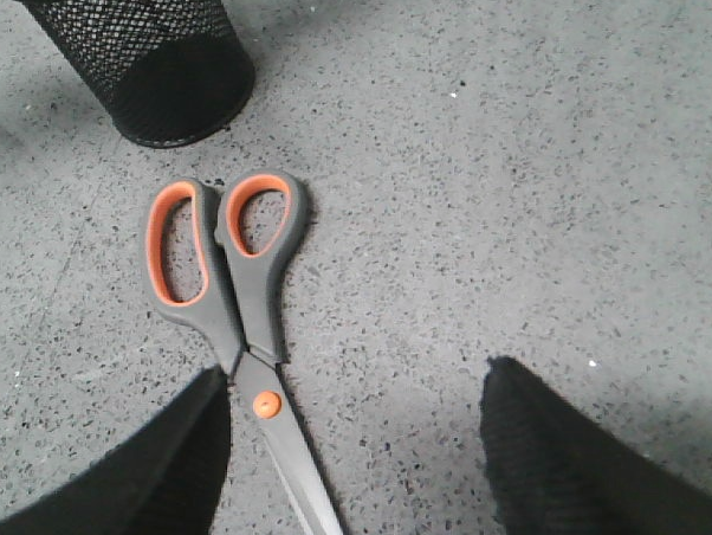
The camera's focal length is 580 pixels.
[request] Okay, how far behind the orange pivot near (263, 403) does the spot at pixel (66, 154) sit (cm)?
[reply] 9.9
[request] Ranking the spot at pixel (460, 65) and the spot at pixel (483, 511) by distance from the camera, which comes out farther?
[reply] spot at pixel (460, 65)
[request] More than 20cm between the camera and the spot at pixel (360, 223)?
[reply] Yep
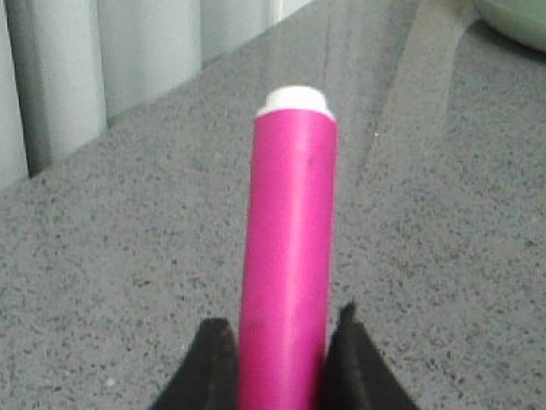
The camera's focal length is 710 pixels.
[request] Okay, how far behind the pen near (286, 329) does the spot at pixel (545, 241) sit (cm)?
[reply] 26.9
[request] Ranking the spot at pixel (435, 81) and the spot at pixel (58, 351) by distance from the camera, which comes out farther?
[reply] spot at pixel (435, 81)
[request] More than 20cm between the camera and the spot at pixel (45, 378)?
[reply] Yep
